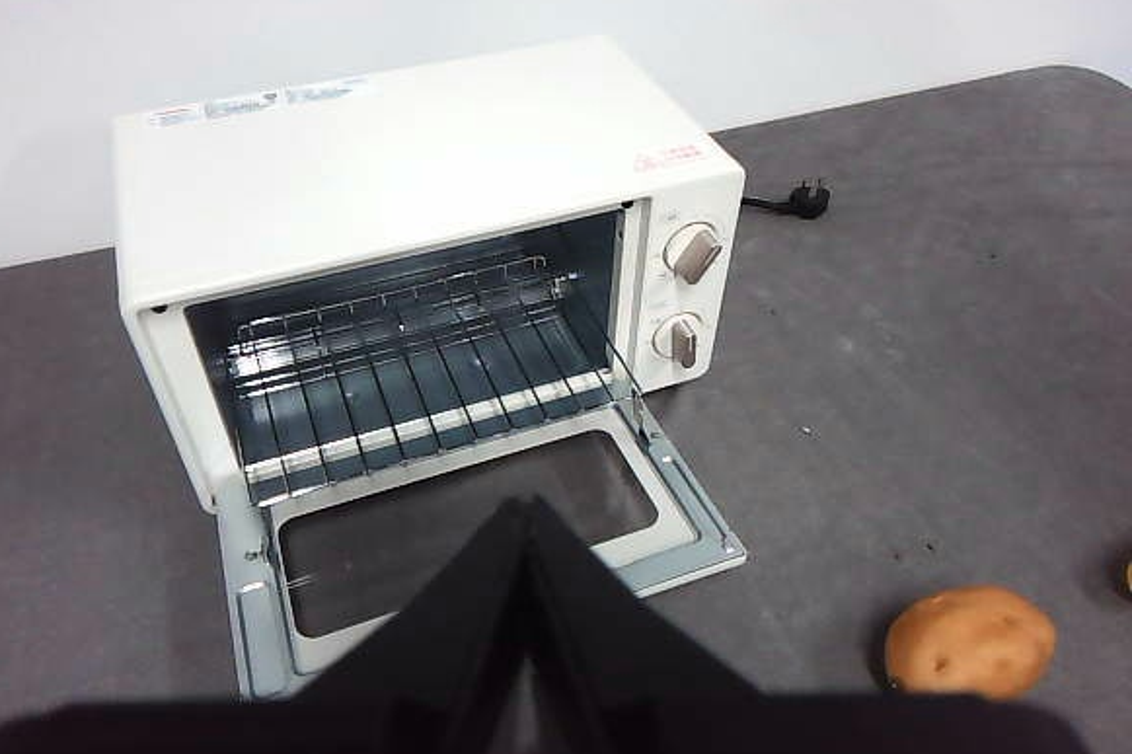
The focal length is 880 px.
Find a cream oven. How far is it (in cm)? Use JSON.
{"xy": [412, 252], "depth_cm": 48.5}
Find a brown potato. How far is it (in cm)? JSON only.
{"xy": [971, 641], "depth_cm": 46.5}
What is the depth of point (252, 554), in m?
0.52
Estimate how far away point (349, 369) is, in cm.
64.0
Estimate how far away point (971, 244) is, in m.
0.81
